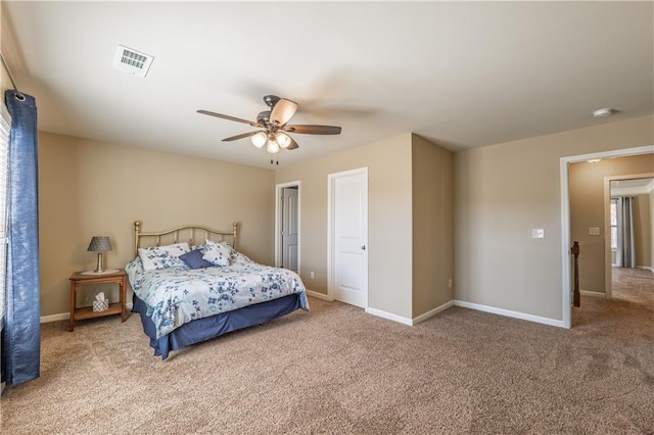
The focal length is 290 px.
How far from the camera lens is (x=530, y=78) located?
2.29 metres

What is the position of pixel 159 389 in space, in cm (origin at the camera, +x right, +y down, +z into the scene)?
(-128, 132, 221)

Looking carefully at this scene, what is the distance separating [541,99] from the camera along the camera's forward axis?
268cm

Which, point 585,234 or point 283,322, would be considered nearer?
point 283,322

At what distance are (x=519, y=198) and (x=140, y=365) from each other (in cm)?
484

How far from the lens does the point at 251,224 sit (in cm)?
562

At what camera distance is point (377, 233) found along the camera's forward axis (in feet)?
13.4

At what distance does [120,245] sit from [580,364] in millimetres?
5618

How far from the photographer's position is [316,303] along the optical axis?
4.58 meters

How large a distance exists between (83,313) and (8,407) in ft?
6.00

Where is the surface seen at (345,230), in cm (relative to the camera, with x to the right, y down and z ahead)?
(30, 20, 462)

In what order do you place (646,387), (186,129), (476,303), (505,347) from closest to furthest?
(646,387) → (505,347) → (186,129) → (476,303)

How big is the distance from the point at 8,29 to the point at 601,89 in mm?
4364

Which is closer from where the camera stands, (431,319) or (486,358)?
(486,358)

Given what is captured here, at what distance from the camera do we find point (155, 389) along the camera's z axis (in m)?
2.21

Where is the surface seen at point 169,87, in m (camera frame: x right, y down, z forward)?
(-1.36, -1.12, 2.48)

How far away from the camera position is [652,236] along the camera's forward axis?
769 cm

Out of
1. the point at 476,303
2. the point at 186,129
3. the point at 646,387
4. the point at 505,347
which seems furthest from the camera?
the point at 476,303

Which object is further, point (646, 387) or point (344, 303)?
point (344, 303)

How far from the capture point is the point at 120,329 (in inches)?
136

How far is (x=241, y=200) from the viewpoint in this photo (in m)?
5.49

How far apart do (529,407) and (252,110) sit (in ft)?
11.0

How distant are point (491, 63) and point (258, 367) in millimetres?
3070
